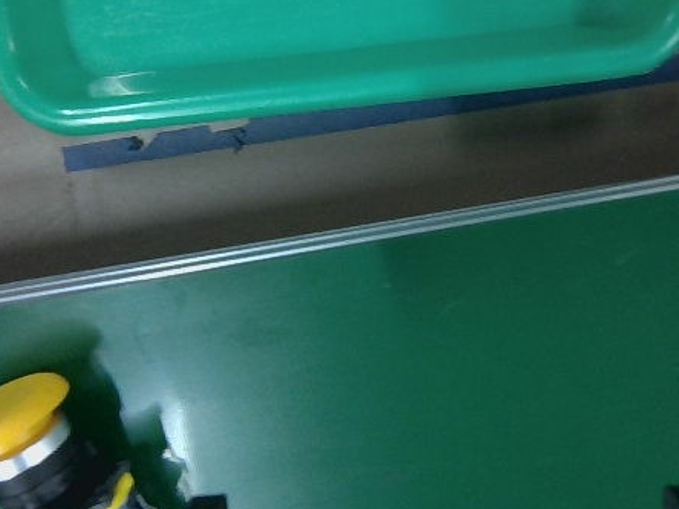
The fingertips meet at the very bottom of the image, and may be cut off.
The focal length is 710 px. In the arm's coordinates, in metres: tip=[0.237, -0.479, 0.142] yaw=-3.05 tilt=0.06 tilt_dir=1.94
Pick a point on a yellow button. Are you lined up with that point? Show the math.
Yellow button: at (12, 414)
Going straight down, the gripper lands at: (422, 393)
Error right in the image ≈ -0.121 m
Error up in the image ≈ 0.004 m
Image right, in the arm's axes = (cos(yaw), sin(yaw)) = (cos(-3.05), sin(-3.05)) = (-0.996, -0.091)
Image up, in the arm's axes = (-sin(yaw), cos(yaw)) = (0.091, -0.996)
Move = error right · image right + error up · image up = -0.121 · (-0.996, -0.091) + 0.004 · (0.091, -0.996) = (0.121, 0.007) m
Goal = tip + move = (0.237, -0.479) + (0.121, 0.007) = (0.358, -0.472) m
Distance to move = √(0.121² + 0.007²) = 0.121 m
Lined up (within 0.02 m)? 0.121 ≥ 0.02, so no
